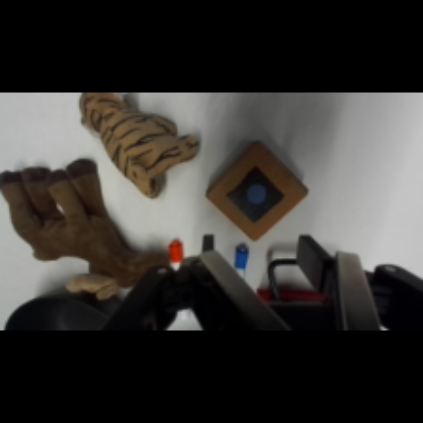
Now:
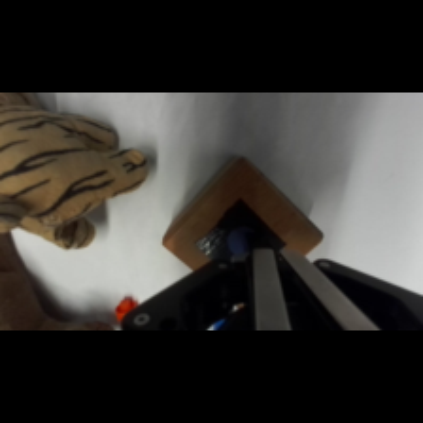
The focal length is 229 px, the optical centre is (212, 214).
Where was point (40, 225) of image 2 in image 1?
[145, 175]
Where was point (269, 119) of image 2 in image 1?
[275, 117]
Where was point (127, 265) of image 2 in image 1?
[177, 216]
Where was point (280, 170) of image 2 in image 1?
[282, 151]
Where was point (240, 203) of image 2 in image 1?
[256, 168]
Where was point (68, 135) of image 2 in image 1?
[157, 126]
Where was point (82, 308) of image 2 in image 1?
[143, 247]
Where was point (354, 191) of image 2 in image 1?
[331, 166]
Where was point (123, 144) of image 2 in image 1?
[180, 133]
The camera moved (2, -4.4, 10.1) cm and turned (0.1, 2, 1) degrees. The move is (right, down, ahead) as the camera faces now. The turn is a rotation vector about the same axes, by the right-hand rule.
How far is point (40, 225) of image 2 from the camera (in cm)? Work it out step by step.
In image 1: (145, 175)
Lens distortion: small
Corrected for the turn = (145, 175) rotated by (-0.1, -2, -1) degrees = (136, 176)
Parallax in x = 136 − 40 = 96 px
Pixels from centre = 136 − 212 = -76 px
Depth = (focal length × move right − pixels from centre × move ahead) / parallax = (229 × 2 − (-76) × 10.1) / 96 = (458 − (-767.6)) / 96 = 1225.6 / 96 = 12.8 cm
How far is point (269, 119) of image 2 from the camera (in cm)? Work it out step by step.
In image 1: (275, 117)
Lens distortion: small
Corrected for the turn = (275, 117) rotated by (-0.1, -2, -1) degrees = (265, 117)
Parallax in x = 265 − 269 = -4 px, too small to triangulate
Depth ≈ 18.2 cm
